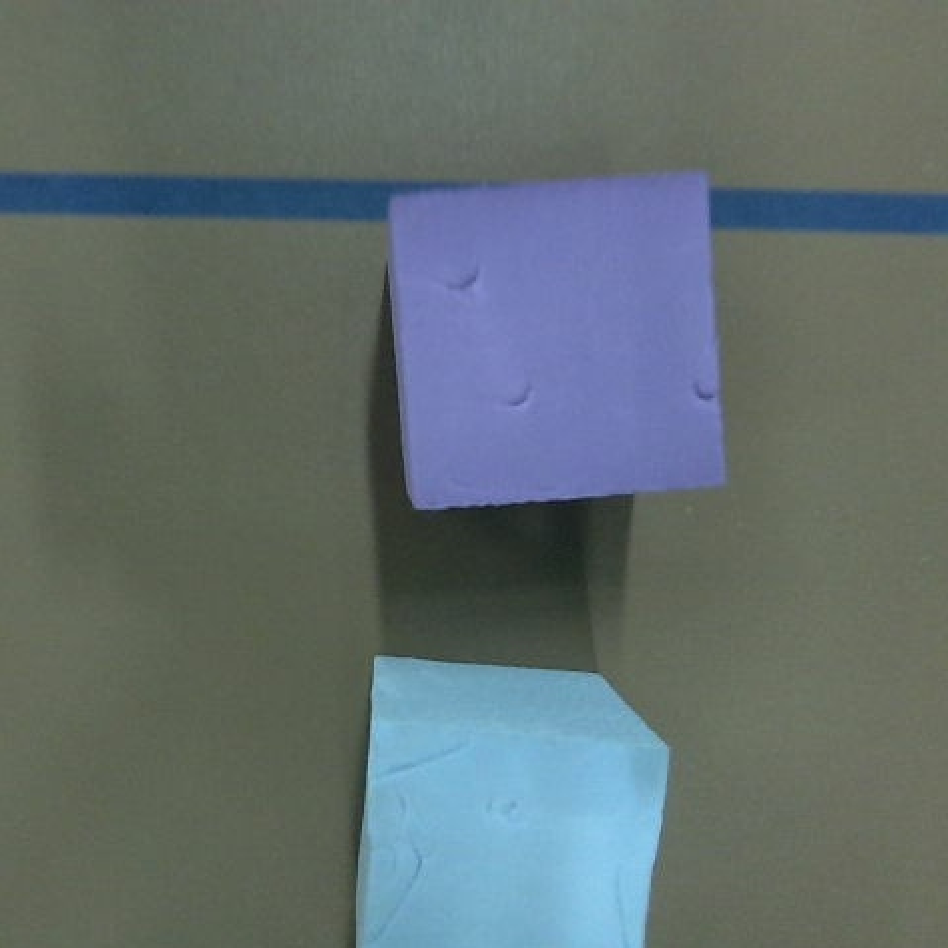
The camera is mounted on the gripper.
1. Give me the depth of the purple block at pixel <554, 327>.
205 mm
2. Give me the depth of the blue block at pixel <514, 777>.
210 mm
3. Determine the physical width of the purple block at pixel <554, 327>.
71 mm
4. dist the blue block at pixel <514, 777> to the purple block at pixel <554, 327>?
102 mm
